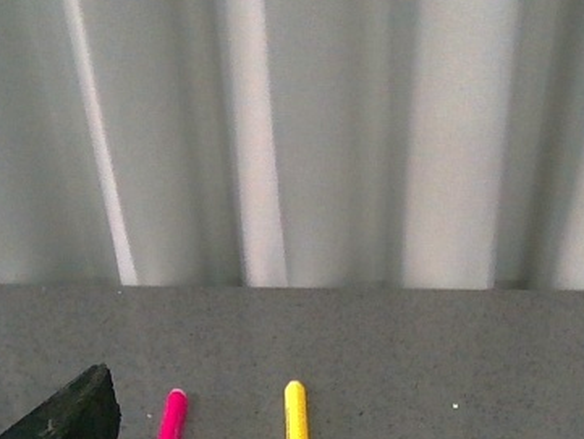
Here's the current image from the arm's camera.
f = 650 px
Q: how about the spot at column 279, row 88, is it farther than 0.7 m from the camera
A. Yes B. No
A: B
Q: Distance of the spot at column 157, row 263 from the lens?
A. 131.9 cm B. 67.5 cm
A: B
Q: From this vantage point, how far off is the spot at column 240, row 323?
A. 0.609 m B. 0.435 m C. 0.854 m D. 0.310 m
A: A
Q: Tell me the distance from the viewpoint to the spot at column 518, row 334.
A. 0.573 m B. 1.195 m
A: A
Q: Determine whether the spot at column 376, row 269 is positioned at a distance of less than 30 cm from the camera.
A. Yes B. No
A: B
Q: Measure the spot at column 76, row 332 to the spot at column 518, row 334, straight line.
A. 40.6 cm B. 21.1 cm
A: A
